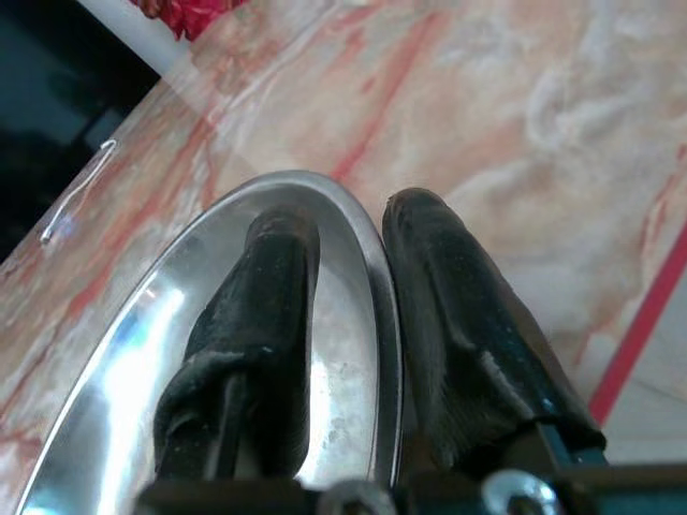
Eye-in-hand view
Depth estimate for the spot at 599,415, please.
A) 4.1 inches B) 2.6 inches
A
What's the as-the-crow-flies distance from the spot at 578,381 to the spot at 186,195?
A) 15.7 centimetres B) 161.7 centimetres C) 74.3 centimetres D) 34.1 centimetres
D
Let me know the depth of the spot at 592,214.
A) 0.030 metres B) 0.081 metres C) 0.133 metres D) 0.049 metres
C
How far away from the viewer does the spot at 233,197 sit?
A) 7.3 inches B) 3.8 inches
A
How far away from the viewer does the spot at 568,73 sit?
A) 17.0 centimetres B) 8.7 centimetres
A
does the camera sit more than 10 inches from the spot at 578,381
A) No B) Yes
A
